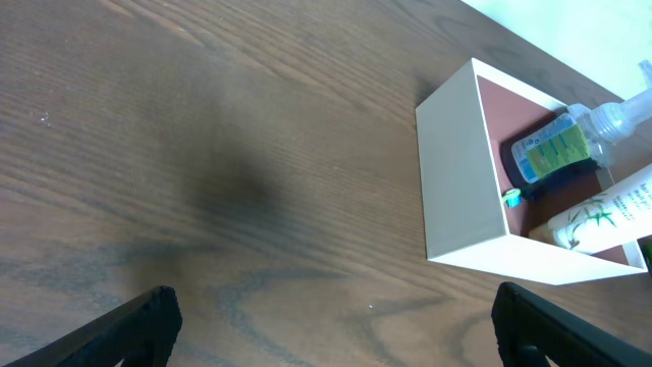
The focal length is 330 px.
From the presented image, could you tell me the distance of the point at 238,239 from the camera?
9.96 inches

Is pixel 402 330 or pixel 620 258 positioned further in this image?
pixel 620 258

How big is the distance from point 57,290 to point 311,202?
0.18 m

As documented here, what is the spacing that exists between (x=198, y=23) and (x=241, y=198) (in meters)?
0.18

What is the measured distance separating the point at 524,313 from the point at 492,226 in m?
0.20

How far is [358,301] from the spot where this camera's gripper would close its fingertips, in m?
0.19

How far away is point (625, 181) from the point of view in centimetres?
30.5

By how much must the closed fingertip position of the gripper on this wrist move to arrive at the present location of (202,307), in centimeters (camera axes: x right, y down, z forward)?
(-8.5, 5.0, 12.9)

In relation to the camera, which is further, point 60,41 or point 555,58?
point 555,58

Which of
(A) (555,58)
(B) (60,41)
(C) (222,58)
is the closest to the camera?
(B) (60,41)

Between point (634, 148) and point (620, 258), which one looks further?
point (634, 148)

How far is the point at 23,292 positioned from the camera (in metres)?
0.19

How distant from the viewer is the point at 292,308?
25.0cm

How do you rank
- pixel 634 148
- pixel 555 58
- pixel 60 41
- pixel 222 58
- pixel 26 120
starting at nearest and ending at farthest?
pixel 26 120
pixel 60 41
pixel 222 58
pixel 634 148
pixel 555 58

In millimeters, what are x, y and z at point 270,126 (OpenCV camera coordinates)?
(-53, -52, 305)

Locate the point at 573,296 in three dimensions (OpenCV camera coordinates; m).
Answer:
(0.297, 0.136, 0.397)

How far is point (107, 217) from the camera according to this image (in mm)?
221

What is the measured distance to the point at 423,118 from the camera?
38.2 cm

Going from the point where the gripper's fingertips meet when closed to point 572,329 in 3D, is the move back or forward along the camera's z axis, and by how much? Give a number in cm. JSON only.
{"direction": "back", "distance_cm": 2.9}

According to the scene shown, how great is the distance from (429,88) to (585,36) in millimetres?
417

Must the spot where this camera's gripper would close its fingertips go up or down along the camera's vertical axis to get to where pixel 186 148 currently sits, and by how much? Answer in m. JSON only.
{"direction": "up", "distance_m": 0.062}

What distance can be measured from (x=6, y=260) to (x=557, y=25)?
80.8 centimetres

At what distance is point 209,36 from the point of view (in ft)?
1.04

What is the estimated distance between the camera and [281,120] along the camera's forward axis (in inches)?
12.35

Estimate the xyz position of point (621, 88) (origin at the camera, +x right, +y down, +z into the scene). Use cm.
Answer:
(63.4, -20.6, 70.7)

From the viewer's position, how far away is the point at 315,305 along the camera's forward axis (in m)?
0.26

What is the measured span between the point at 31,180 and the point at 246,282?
6.06 inches
